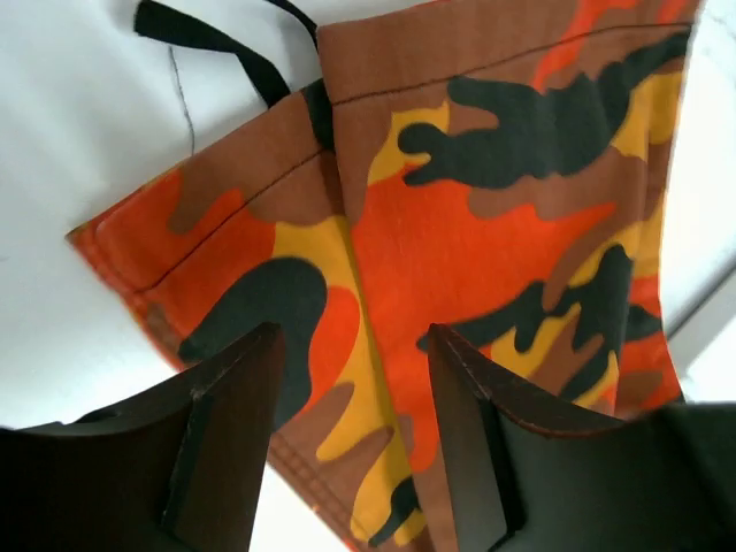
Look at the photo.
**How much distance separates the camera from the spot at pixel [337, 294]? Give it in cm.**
18.3

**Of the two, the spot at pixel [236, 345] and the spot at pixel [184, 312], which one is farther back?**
spot at pixel [184, 312]

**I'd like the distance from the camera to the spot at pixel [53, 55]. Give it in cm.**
13.0

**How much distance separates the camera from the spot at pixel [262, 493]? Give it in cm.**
20.3

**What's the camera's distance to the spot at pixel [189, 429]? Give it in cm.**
7.3

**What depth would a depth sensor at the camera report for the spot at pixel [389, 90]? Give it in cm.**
15.2

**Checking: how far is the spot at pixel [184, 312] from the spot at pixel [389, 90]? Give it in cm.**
10.4

